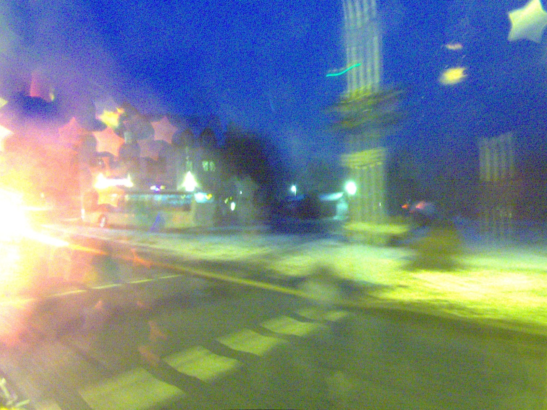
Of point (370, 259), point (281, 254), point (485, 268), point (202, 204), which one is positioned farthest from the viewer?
point (202, 204)

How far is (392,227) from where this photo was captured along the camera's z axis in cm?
1442

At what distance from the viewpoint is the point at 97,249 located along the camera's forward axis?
38.9 feet

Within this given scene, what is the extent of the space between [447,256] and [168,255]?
7.38m

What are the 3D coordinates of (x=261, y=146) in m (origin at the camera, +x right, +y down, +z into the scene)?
(-1.05, -4.96, 29.75)

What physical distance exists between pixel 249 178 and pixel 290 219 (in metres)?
17.7

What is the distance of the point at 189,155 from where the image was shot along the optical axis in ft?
159

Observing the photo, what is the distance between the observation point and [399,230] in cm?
1433

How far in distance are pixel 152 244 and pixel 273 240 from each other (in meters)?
6.35

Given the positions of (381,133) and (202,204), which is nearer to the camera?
(381,133)

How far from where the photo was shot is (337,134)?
618 centimetres

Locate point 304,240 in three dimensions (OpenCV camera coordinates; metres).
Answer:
(1.59, 1.76, 17.60)

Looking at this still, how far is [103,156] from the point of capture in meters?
44.4

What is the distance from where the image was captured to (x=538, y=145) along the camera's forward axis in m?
25.5

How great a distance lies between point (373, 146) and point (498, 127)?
310 cm

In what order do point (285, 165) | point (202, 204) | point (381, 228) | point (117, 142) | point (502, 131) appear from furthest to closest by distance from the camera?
point (285, 165)
point (117, 142)
point (202, 204)
point (381, 228)
point (502, 131)

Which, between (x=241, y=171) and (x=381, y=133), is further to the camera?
(x=241, y=171)

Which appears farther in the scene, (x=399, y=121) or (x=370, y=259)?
(x=370, y=259)

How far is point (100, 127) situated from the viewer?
1741 inches

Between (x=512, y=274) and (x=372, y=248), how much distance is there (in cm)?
575

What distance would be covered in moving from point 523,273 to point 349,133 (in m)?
5.14

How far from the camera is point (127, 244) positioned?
13128 millimetres

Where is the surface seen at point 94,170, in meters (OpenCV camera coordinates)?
(-23.46, -4.43, 44.07)
